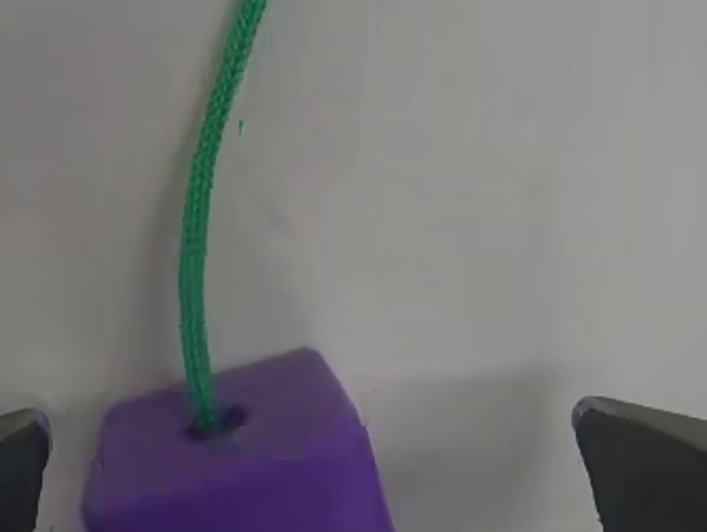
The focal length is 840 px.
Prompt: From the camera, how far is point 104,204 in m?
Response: 0.099 m

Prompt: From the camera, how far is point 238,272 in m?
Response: 0.104 m

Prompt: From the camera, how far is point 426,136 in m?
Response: 0.107 m

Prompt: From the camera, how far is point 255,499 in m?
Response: 0.081 m

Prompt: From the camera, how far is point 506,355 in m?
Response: 0.115 m

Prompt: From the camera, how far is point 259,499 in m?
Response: 0.081 m

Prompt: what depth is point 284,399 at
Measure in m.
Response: 0.094 m

